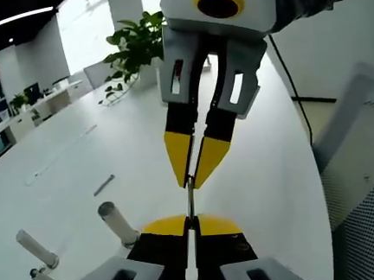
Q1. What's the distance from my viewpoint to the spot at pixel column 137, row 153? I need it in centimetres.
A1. ~35 cm

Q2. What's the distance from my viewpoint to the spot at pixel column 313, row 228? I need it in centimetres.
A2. ~15 cm

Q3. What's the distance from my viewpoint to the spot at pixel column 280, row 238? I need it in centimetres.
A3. ~15 cm

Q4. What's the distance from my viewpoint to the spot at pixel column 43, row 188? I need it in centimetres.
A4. ~30 cm

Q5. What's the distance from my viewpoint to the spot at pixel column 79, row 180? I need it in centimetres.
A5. ~31 cm

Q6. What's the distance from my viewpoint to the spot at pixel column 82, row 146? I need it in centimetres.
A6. ~43 cm

